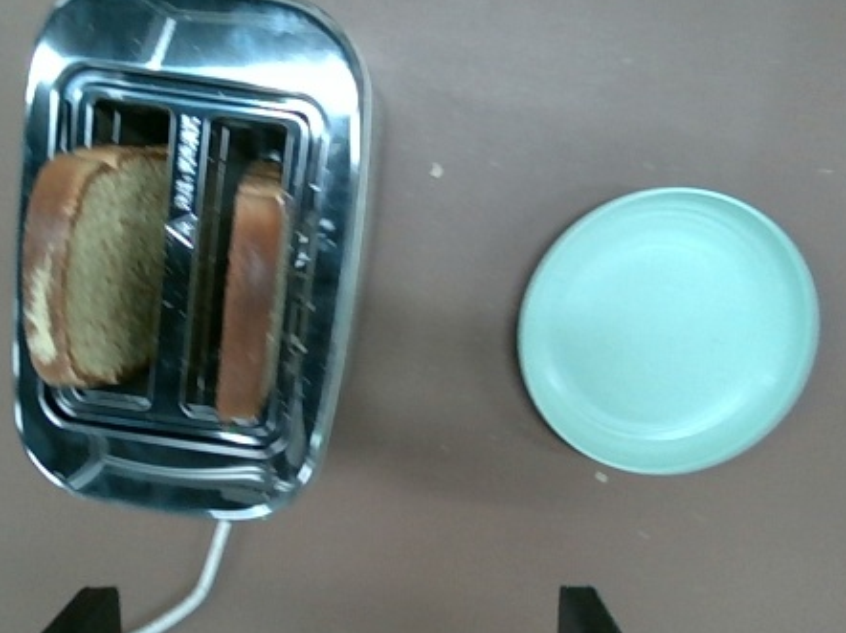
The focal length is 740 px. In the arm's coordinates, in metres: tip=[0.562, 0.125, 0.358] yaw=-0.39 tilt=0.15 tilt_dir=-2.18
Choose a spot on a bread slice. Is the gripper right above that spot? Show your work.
Bread slice: at (96, 217)
Spot straight below the gripper: (390, 290)
Gap right in the image ≈ -0.114 m
Gap up in the image ≈ 0.073 m
Image right, in the arm's axes = (cos(yaw), sin(yaw)) = (cos(-0.39), sin(-0.39)) = (0.925, -0.380)
Image up, in the arm's axes = (-sin(yaw), cos(yaw)) = (0.380, 0.925)
Move = gap right × image right + gap up × image up = -0.114 × (0.925, -0.380) + 0.073 × (0.380, 0.925) = (-0.078, 0.111) m
New position = tip + move = (0.562, 0.125) + (-0.078, 0.111) = (0.484, 0.236) m
Length of the move = √((-0.078)² + 0.111²) = 0.136 m
Lined up (within 0.02 m)? 0.136 ≥ 0.02, so no
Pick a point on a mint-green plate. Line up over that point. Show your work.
Mint-green plate: at (670, 322)
Spot straight below the gripper: (390, 290)
Gap right in the image ≈ 0.195 m
Gap up in the image ≈ -0.026 m
Image right, in the arm's axes = (cos(yaw), sin(yaw)) = (cos(-0.39), sin(-0.39)) = (0.925, -0.380)
Image up, in the arm's axes = (-sin(yaw), cos(yaw)) = (0.380, 0.925)
Move = gap right × image right + gap up × image up = 0.195 × (0.925, -0.380) + (-0.026) × (0.380, 0.925) = (0.170, -0.098) m
New position = tip + move = (0.562, 0.125) + (0.170, -0.098) = (0.732, 0.027) m
Length of the move = √(0.170² + (-0.098)²) = 0.196 m
Lined up to begin with (within 0.02 m)? 0.196 ≥ 0.02, so no
